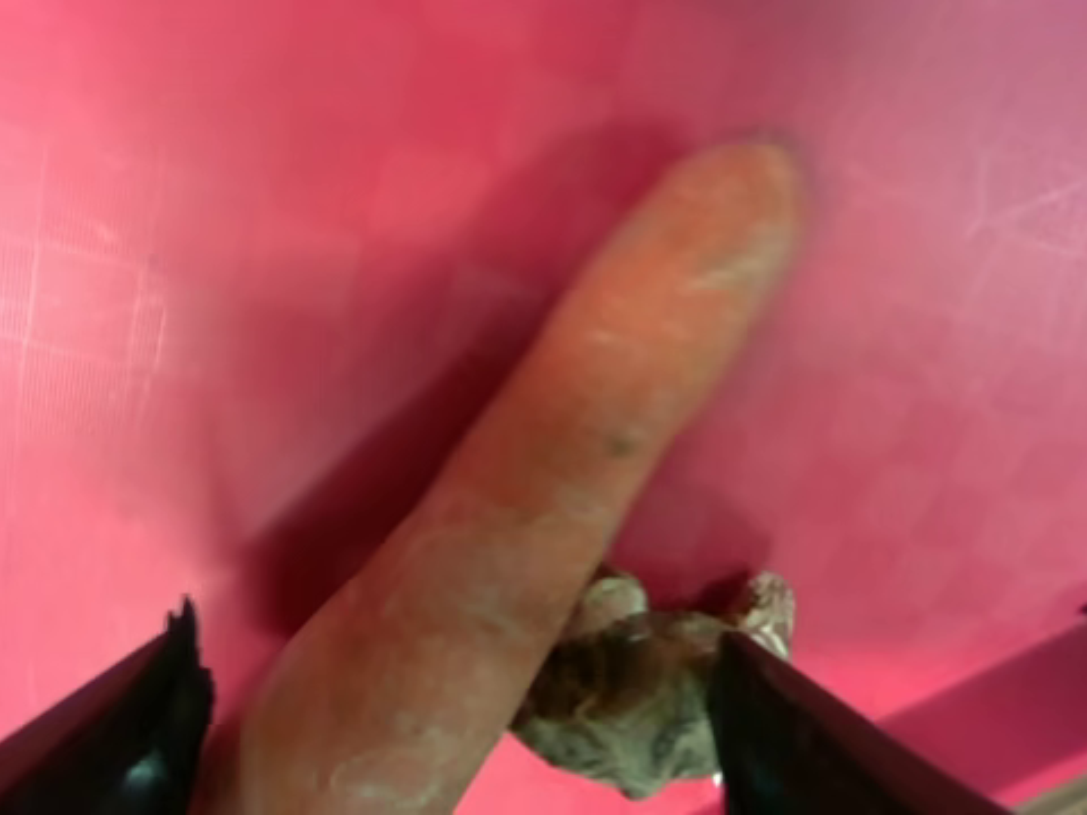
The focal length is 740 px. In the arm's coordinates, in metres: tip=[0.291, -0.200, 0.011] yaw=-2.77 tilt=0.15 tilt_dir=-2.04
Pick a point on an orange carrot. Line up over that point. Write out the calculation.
Orange carrot: pixel (404, 671)
Going straight down, the gripper lands at: (451, 669)
Gap right in the image ≈ -0.007 m
Gap up in the image ≈ 0.008 m
Image right, in the arm's axes = (cos(yaw), sin(yaw)) = (cos(-2.77), sin(-2.77)) = (-0.932, -0.363)
Image up, in the arm's axes = (-sin(yaw), cos(yaw)) = (0.363, -0.932)
Move = gap right * image right + gap up * image up = -0.007 * (-0.932, -0.363) + 0.008 * (0.363, -0.932) = (0.009, -0.005) m
Target = tip + move = (0.291, -0.200) + (0.009, -0.005) = (0.300, -0.205) m
Distance to move = sqrt(0.009^2 + (-0.005)^2) = 0.010 m
Already lined up (within 0.02 m)? 0.010 < 0.02, so yes
